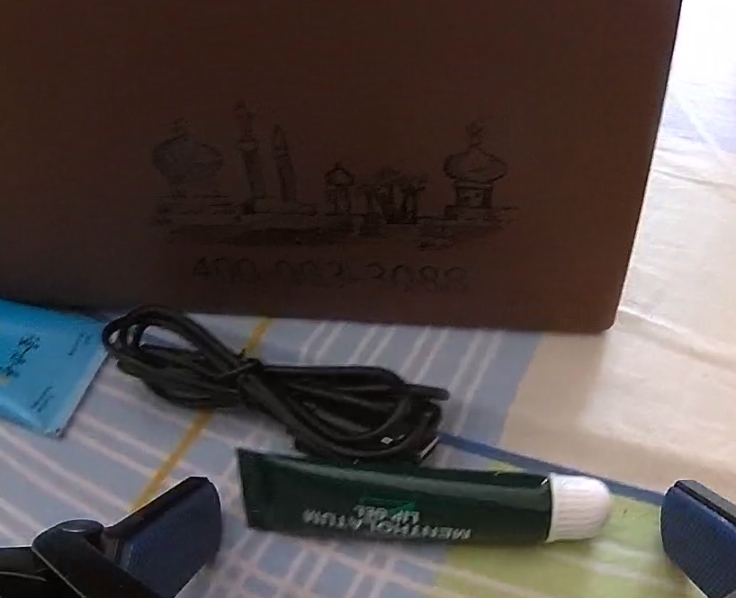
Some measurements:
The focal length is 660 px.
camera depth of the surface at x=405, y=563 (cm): 14
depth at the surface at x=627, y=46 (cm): 12
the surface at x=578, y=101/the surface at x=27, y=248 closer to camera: surface at x=578, y=101
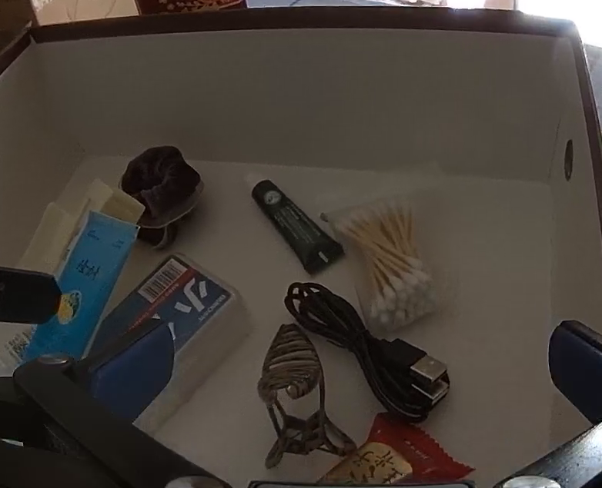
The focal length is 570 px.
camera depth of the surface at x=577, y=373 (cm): 11
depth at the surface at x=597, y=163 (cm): 19
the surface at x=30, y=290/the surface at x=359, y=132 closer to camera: surface at x=30, y=290
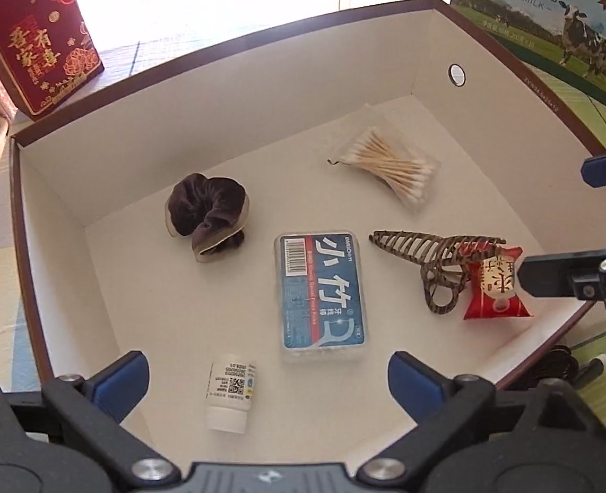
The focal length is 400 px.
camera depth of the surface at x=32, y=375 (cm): 24
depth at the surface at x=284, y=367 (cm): 25
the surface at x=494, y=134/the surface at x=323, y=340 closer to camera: surface at x=323, y=340
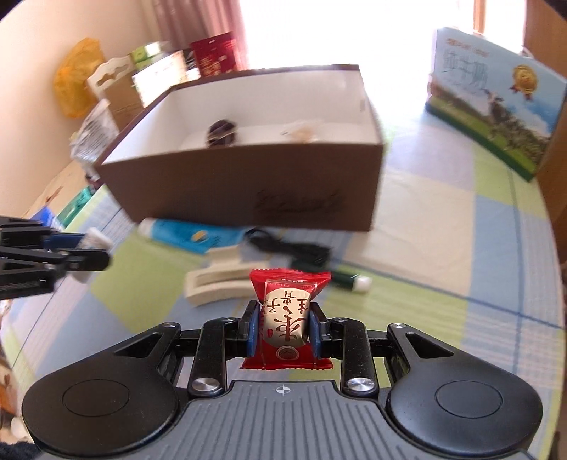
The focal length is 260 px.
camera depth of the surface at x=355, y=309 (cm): 24
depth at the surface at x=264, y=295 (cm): 13
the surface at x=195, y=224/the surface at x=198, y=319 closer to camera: surface at x=198, y=319
